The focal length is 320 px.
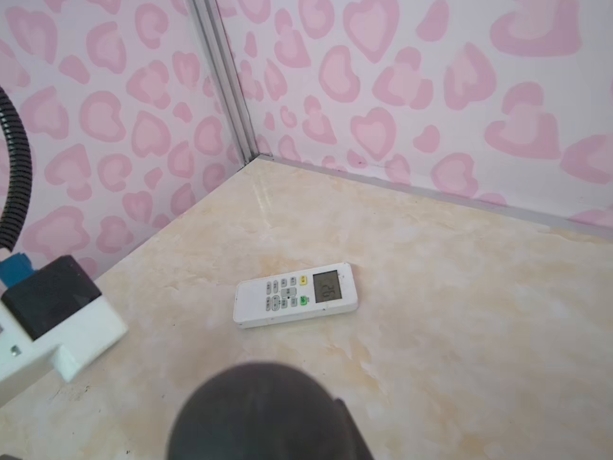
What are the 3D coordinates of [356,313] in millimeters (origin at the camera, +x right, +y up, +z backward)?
(49, -79, -326)

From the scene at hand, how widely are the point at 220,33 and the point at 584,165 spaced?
1.763 ft

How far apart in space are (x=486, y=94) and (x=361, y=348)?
288 millimetres

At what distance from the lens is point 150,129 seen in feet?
1.743

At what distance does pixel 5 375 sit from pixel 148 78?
51.8cm

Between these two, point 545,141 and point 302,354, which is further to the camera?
point 545,141

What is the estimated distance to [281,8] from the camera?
1.528 feet

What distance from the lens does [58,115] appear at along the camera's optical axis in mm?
427

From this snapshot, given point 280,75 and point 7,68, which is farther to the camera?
point 280,75

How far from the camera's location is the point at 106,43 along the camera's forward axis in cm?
45.1

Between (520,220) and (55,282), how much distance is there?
1.389ft

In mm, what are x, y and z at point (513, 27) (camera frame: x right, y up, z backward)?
(192, 177, -329)

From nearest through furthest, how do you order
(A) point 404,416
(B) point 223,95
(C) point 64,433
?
(A) point 404,416
(C) point 64,433
(B) point 223,95

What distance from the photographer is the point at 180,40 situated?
53.2cm

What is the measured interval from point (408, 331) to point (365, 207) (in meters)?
0.187

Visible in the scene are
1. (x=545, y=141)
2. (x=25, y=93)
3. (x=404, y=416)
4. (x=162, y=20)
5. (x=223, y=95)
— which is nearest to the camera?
(x=404, y=416)

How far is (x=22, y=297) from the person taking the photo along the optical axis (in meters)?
0.117

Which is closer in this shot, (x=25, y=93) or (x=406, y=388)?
(x=406, y=388)

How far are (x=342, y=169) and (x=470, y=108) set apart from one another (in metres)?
0.215

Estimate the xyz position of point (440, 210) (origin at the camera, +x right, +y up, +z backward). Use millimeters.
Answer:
(161, 21, -414)

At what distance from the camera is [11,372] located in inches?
4.20

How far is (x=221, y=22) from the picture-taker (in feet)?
1.791

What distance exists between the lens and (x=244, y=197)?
531mm
